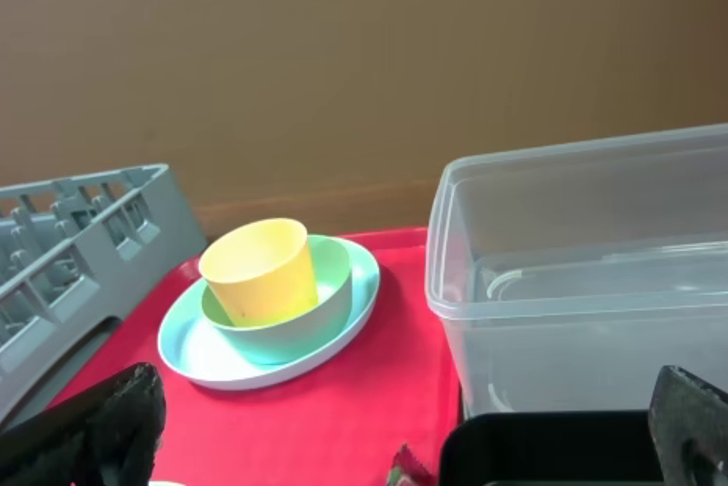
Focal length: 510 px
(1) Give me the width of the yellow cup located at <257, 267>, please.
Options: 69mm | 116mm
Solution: 69mm
